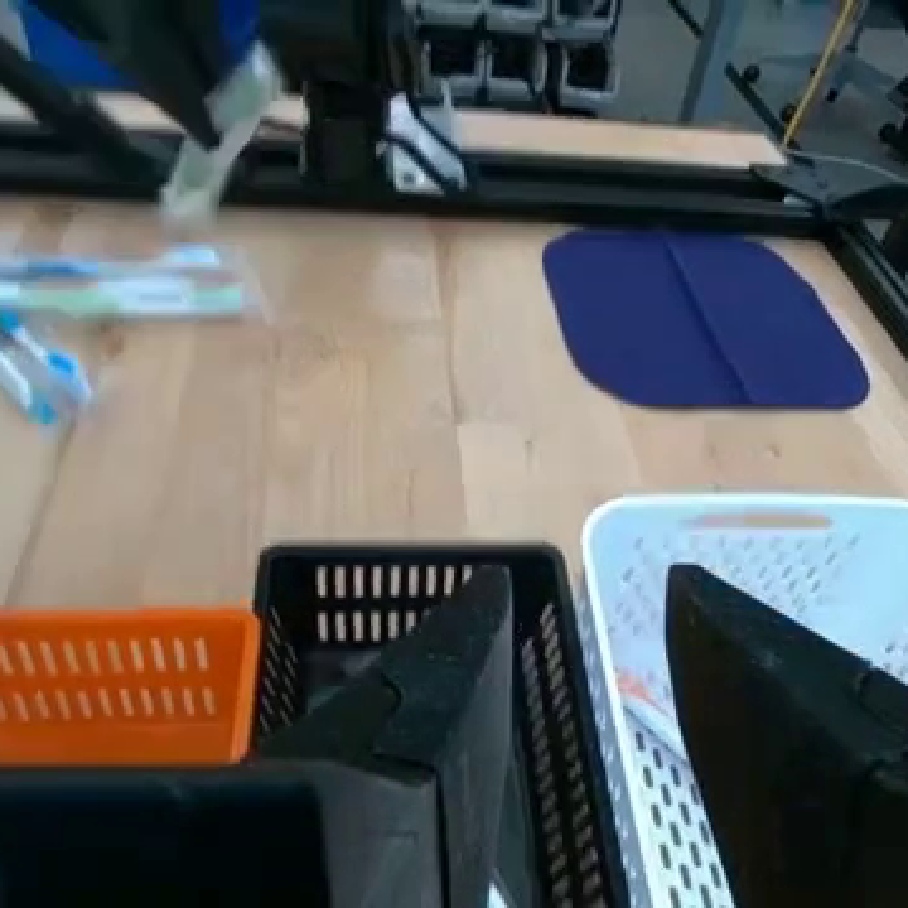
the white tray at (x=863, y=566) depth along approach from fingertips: 8 in
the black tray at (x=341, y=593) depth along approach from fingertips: 7 in
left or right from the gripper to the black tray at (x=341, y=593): left
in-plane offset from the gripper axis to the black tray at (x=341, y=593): 3 in left / 4 in down
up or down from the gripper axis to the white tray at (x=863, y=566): down
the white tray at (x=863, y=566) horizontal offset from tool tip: 5 in right
